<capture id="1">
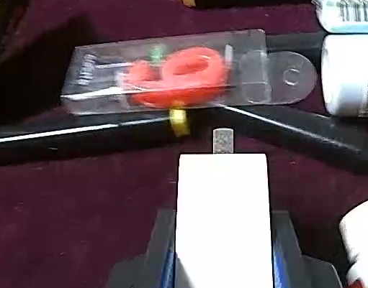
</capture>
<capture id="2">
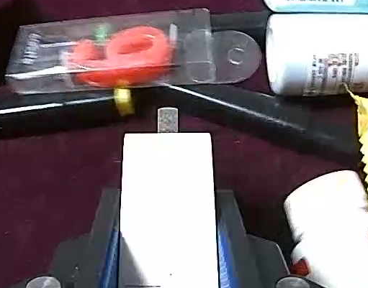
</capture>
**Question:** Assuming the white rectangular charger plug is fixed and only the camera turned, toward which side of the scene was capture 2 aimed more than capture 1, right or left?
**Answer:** right

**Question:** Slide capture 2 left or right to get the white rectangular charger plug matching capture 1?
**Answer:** right

